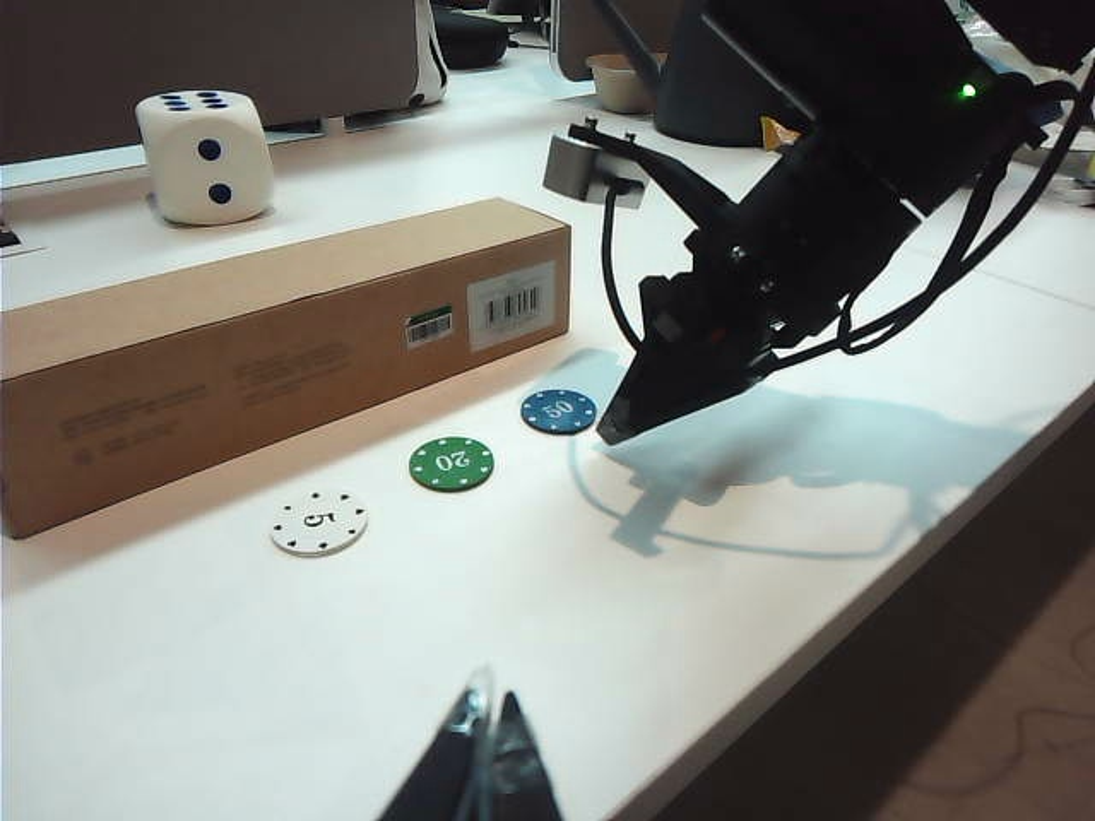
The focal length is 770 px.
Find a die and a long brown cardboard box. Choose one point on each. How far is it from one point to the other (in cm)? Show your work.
Die: at (202, 137), depth ≈ 55.2 cm
Long brown cardboard box: at (139, 383), depth ≈ 31.1 cm
Offset across the image ≈ 20.2 cm
Depth offset = 55.2 - 31.1 = 24.1 cm
Distance = sqrt(offset across the image^2 + depth offset^2) = sqrt(20.2^2 + 24.1^2) = 31.4 cm
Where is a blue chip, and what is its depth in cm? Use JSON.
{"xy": [553, 411], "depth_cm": 39.1}
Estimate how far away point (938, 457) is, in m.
0.372
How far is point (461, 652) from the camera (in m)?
0.268
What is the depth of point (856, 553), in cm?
31.5
